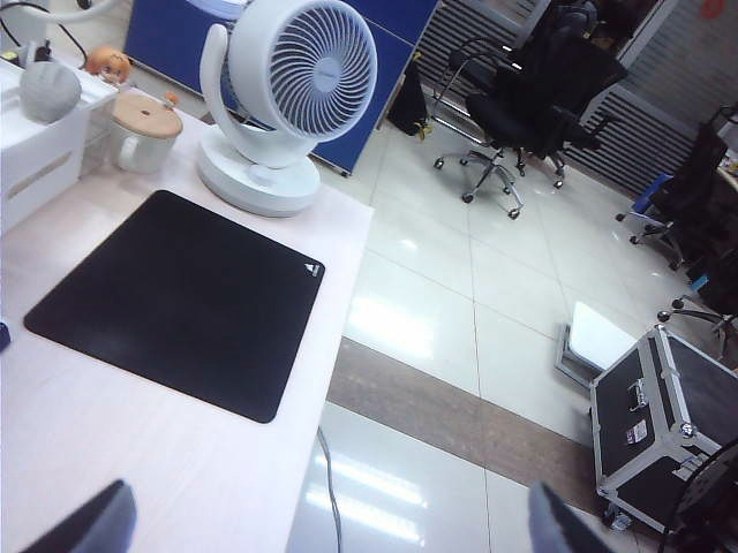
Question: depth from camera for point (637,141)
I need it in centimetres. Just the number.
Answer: 463.6

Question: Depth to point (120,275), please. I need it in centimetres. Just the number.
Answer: 62.3

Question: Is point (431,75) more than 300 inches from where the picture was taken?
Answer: No

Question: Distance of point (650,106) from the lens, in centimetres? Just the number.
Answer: 445.8

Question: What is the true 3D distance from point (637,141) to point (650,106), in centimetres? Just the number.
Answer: 30.6

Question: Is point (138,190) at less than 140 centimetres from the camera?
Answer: Yes

